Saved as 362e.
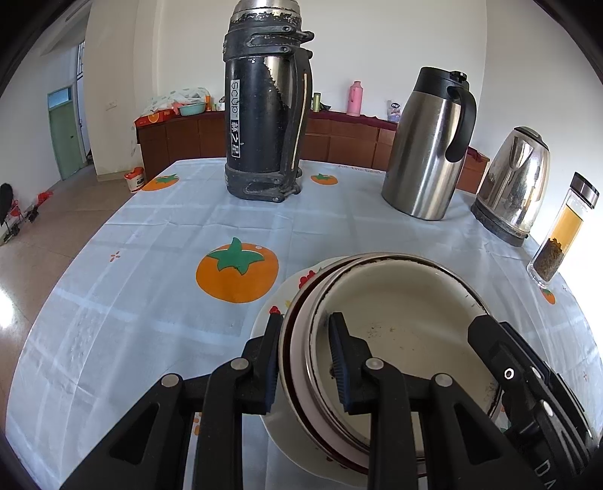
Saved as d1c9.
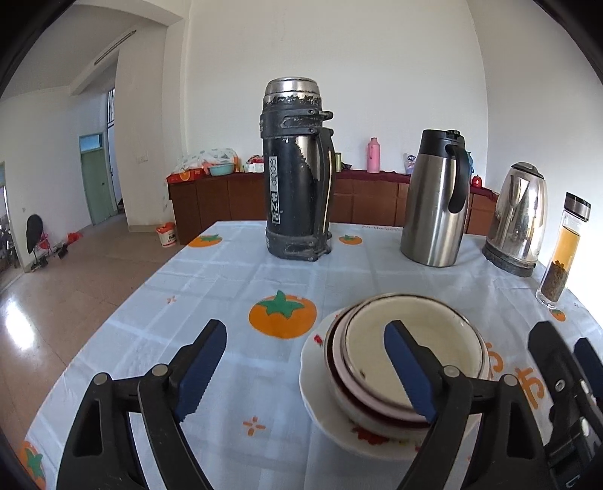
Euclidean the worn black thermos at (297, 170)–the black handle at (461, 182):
27cm
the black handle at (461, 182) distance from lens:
28cm
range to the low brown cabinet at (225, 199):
218cm
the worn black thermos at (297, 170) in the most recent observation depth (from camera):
36cm
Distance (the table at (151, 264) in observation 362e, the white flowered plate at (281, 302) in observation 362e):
18cm
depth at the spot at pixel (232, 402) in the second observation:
18cm
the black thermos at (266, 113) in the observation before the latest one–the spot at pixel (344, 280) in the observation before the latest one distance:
27cm
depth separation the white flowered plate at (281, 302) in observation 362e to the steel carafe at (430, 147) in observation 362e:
13cm
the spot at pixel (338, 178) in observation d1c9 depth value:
195cm
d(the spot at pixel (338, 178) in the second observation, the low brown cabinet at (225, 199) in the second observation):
112cm
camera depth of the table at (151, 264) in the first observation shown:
23cm
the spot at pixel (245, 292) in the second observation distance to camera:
34cm
